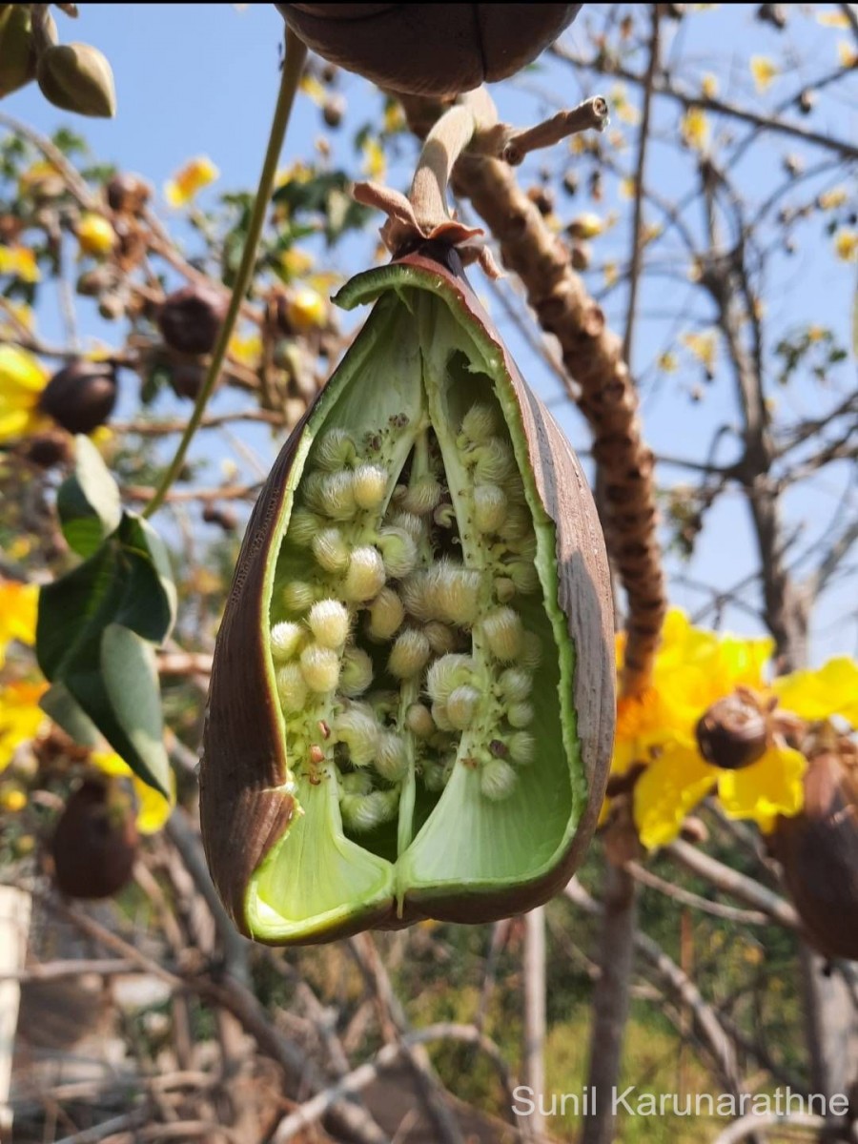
measured depth of the open seed pod seen at (x=412, y=640):
0.18m
the seed cluster camera range:
0.19m
measured depth of pixel (x=480, y=546):
0.18m
depth of the brown pod shell seen at (x=572, y=610):
0.16m
depth margin pixel (x=832, y=783) over pixel (x=430, y=764):
0.08m
pixel (x=252, y=808) observed depth:
0.16m
